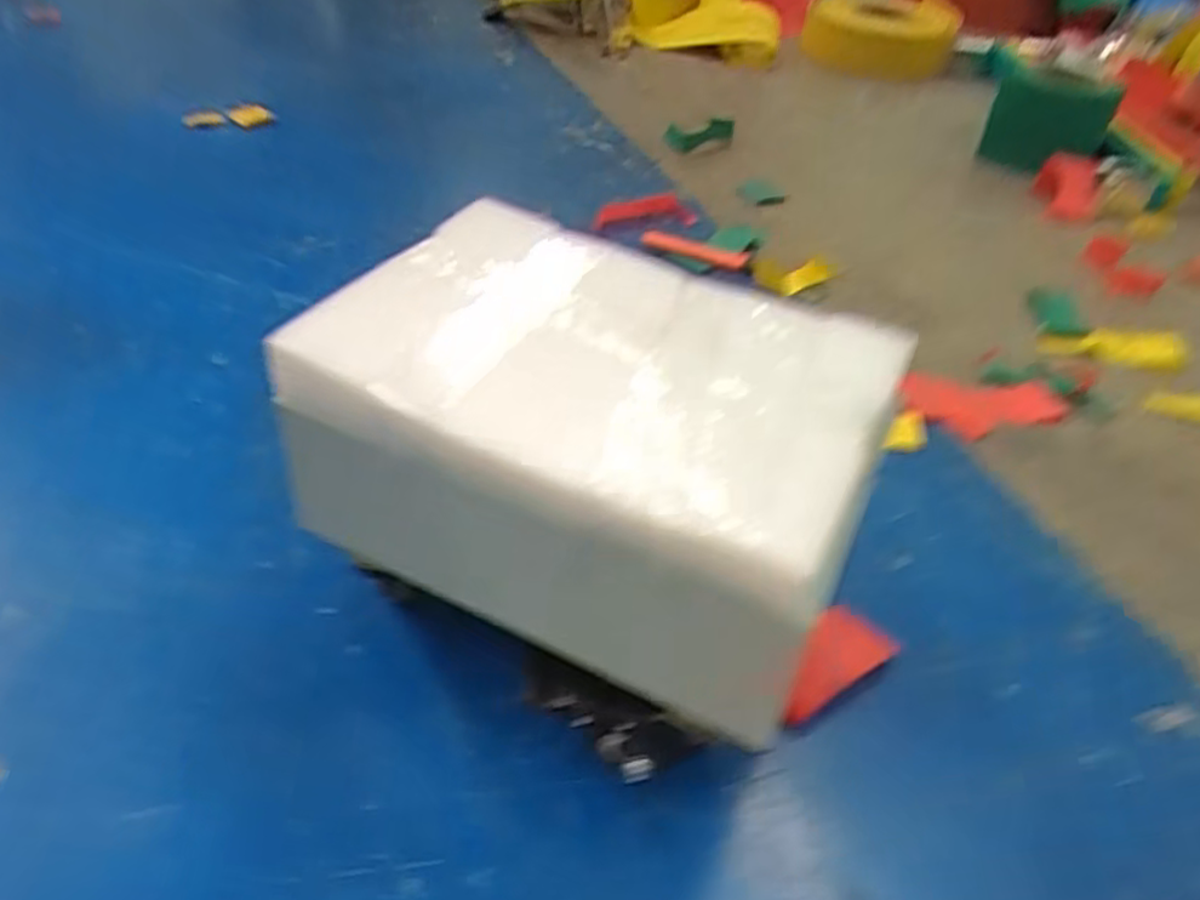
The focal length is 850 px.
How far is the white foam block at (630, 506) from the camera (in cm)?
50.2
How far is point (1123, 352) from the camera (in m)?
0.93
